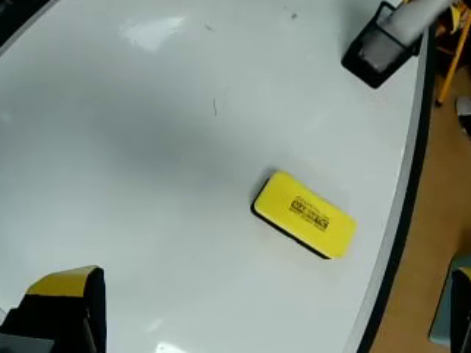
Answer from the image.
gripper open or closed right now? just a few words Open, fingers wide apart
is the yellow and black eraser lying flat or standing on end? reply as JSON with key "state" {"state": "lying flat"}
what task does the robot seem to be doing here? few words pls Picking up the whiteboard eraser
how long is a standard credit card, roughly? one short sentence A standard credit card is about 85.6 mm long.
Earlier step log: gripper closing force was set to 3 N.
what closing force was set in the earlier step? The closing force was set to 3 N.
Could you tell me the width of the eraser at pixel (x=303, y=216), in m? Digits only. 0.053
